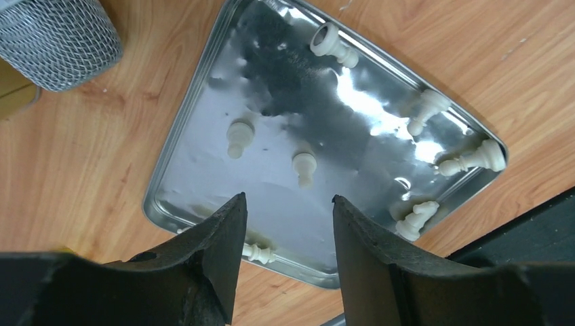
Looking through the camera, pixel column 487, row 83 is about 15.7 centimeters away.
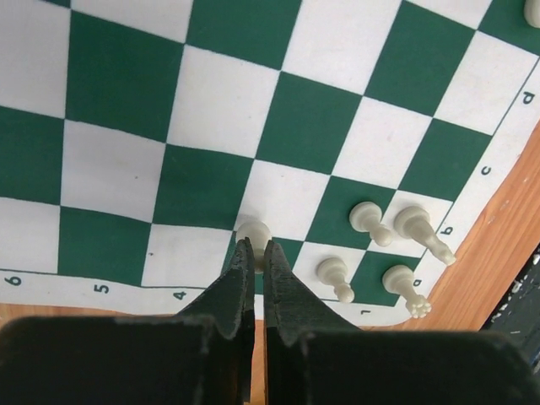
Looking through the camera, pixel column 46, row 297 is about 16.7 centimeters away.
